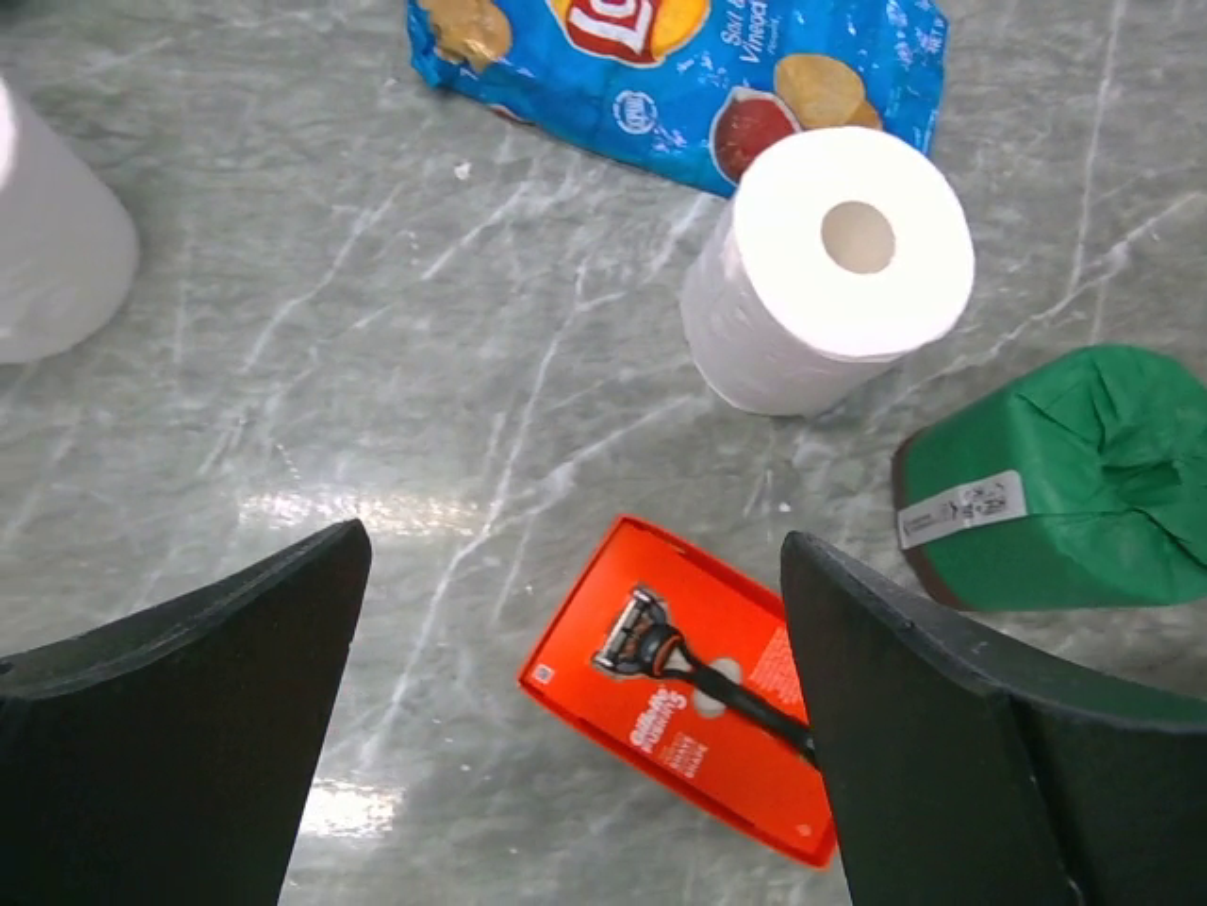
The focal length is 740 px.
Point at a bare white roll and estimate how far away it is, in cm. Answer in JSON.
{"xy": [836, 265], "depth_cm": 31.7}
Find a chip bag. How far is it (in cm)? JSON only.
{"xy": [676, 89], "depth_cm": 40.4}
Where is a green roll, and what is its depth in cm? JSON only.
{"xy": [1058, 495], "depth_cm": 29.4}
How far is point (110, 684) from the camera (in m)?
0.072
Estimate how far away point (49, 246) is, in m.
0.311
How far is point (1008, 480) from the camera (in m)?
0.307
